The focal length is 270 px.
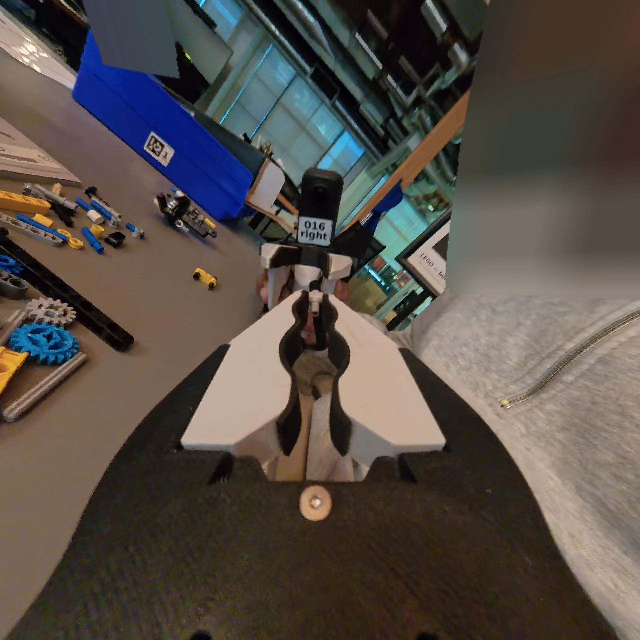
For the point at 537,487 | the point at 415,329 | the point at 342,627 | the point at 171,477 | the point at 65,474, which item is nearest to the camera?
the point at 342,627

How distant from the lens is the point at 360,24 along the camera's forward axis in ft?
11.279

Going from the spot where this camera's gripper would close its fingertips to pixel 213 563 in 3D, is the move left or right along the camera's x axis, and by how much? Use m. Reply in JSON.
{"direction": "left", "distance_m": 0.017}

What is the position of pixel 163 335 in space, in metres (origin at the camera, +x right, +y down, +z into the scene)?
(-0.105, 0.010, 0.181)

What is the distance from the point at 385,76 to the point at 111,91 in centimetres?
443.8

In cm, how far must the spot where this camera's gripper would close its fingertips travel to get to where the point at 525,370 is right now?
17.6

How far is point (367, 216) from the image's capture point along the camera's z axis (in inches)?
105.62

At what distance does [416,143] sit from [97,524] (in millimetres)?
4711

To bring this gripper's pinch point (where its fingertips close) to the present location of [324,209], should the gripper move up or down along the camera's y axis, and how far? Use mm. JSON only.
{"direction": "up", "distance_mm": 110}

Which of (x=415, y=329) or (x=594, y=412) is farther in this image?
(x=415, y=329)

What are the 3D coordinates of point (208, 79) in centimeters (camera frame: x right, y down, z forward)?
(-200.3, -430.1, 480.8)

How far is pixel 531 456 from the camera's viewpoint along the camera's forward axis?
16.9 centimetres

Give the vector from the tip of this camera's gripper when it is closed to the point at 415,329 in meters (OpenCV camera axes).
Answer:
(0.126, 0.027, 0.200)

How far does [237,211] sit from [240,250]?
0.074 metres

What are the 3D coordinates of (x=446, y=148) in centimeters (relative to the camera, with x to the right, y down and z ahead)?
(160.6, -217.8, 340.9)

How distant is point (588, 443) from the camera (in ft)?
0.509

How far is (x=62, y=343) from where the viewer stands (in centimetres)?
12.1

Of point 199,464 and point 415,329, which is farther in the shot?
point 415,329

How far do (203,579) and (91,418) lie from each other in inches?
4.25

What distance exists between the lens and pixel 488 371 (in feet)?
0.741

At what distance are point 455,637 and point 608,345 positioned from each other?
0.217m

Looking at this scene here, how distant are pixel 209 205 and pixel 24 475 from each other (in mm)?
468

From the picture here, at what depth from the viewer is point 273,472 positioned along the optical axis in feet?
0.589

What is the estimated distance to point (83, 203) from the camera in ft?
0.716

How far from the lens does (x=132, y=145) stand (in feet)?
1.417

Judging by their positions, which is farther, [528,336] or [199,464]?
[528,336]

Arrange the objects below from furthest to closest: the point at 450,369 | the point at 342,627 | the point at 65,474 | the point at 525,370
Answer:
the point at 450,369
the point at 525,370
the point at 65,474
the point at 342,627
